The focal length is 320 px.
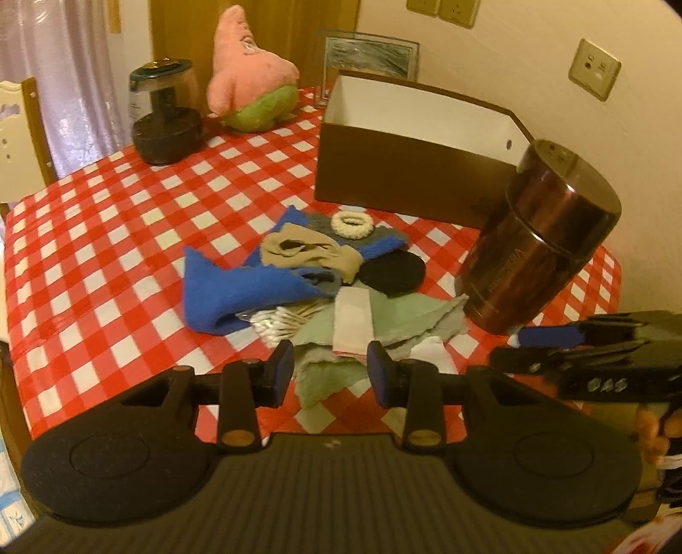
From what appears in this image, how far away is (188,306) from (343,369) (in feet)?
0.518

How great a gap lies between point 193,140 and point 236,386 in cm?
48.9

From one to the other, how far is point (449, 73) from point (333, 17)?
1.002 ft

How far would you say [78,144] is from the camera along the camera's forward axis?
0.954 metres

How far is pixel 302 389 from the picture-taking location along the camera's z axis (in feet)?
0.842

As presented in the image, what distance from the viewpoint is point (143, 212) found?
0.381 meters

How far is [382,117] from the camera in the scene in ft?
1.807

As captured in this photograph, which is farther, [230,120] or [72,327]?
[230,120]

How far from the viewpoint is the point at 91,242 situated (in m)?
0.335

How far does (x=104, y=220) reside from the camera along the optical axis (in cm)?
36.2

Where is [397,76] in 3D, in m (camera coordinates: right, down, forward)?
(0.140, -0.416, 0.578)

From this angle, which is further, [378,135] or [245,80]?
[245,80]

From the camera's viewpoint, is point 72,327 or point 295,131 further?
point 295,131

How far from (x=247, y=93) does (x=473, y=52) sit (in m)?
0.454

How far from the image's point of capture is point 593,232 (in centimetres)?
19.3

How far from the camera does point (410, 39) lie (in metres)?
0.568

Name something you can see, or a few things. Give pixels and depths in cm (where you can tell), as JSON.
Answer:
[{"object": "chair", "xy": [17, 141]}, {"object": "green cloth", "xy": [405, 311], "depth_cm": 31.8}, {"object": "pale strip", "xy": [353, 320], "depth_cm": 23.9}]

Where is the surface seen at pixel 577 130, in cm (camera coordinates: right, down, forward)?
(45.3, -26.0, 41.1)
